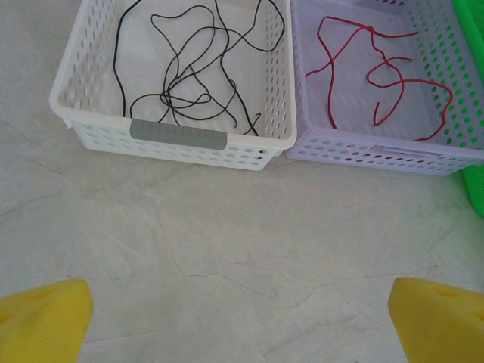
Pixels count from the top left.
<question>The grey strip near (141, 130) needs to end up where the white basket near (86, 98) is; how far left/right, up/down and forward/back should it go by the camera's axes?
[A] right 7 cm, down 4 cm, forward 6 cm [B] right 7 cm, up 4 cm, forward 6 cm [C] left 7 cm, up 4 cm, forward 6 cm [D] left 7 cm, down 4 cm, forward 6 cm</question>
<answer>[C]</answer>
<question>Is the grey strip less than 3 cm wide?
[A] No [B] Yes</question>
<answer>[B]</answer>
